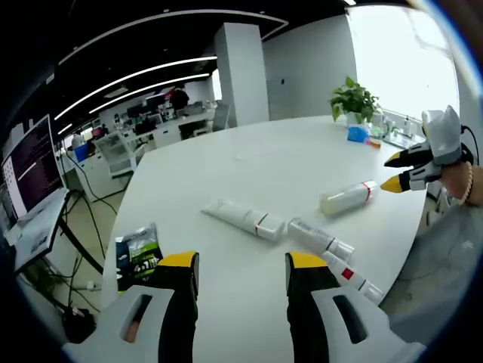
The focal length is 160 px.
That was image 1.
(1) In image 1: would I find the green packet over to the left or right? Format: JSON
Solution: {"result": "left"}
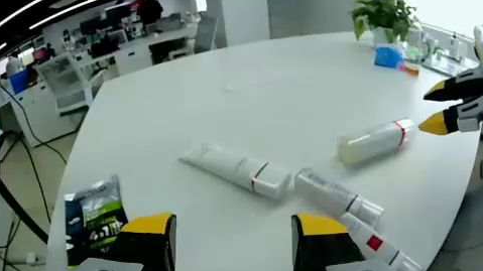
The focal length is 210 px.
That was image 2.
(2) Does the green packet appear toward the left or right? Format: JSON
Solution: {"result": "left"}
